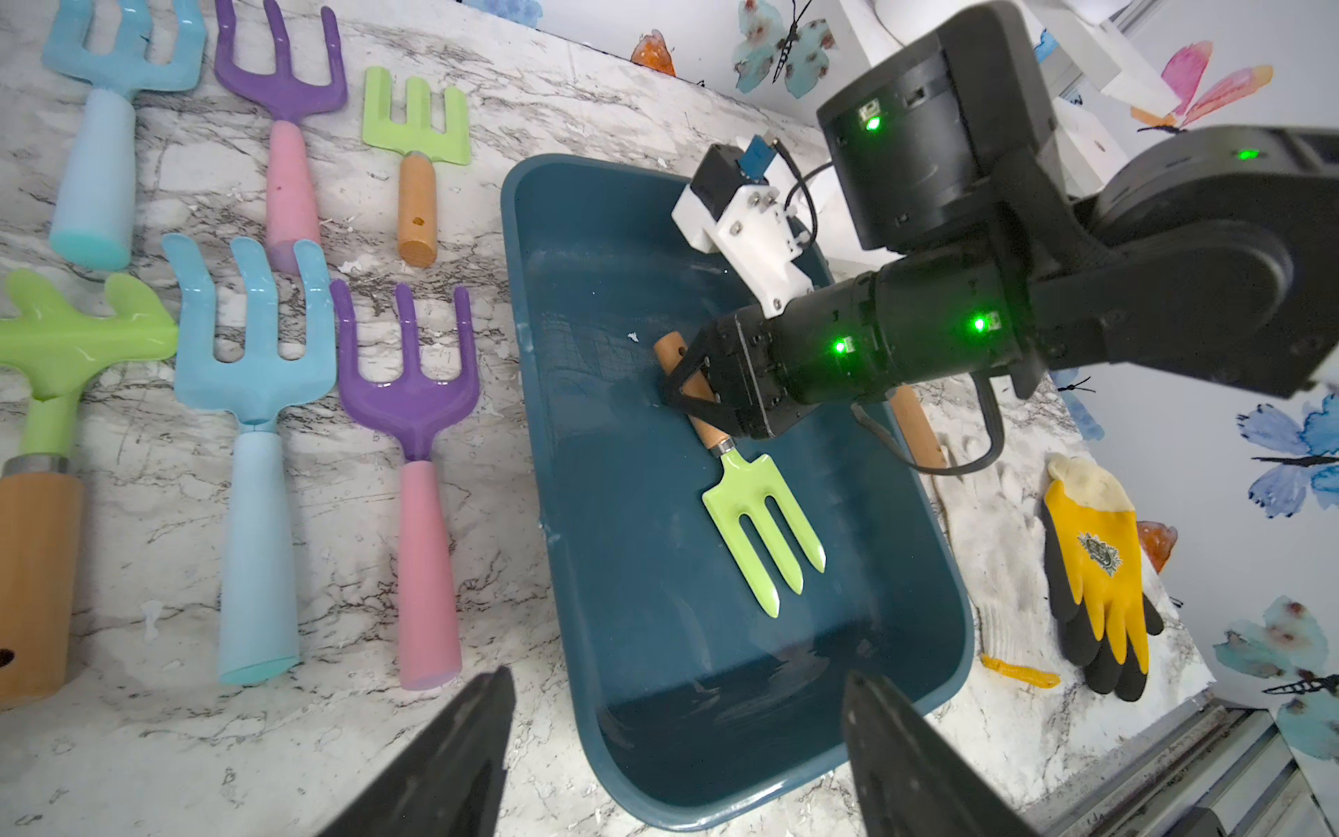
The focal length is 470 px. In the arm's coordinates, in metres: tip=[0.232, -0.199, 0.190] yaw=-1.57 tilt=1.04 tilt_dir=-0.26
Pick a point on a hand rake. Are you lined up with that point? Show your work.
Hand rake: pixel (258, 385)
Where the gripper would land if lowered vertically: (532, 705)
Offset right in the image ≈ -0.160 m
Offset up in the image ≈ 0.135 m
Image right, in the arm's axes = (cos(yaw), sin(yaw)) = (cos(-1.57), sin(-1.57)) = (0.001, -1.000)
Image up, in the arm's axes = (-sin(yaw), cos(yaw)) = (1.000, 0.001)
Move = offset right × image right + offset up × image up = -0.160 × (0.001, -1.000) + 0.135 × (1.000, 0.001) = (0.135, 0.160) m
New position = tip + move = (0.232, -0.199) + (0.135, 0.160) = (0.367, -0.039) m
Length of the move = √(0.135² + 0.160²) = 0.209 m
Lined up (within 0.02 m)? 0.209 ≥ 0.02, so no
